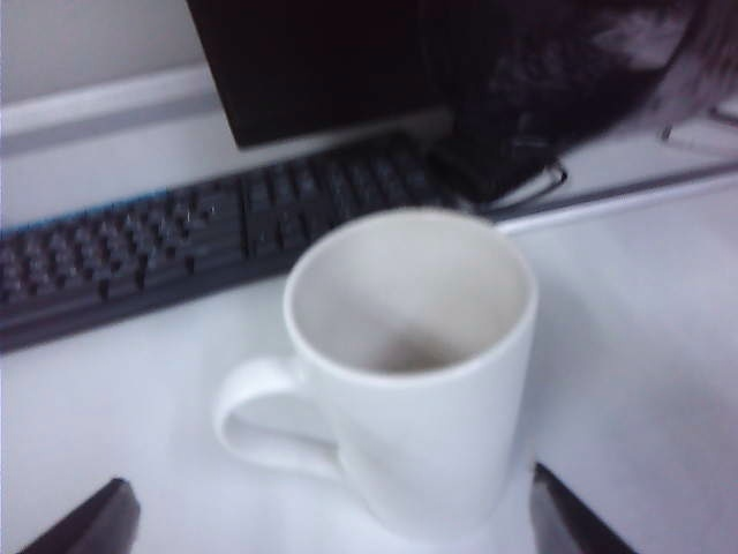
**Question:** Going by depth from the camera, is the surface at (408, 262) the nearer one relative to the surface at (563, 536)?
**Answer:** Nope.

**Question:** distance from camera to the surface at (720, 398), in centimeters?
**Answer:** 26.5 cm.

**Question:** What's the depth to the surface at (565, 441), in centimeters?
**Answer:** 25.9 cm.

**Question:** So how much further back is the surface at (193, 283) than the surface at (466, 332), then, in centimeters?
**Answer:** 13.6 cm.

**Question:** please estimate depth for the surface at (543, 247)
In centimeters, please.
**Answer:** 36.8 cm.

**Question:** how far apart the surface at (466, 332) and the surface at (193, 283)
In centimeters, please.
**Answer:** 21.3 cm.

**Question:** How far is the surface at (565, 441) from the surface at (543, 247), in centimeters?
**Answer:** 15.1 cm.

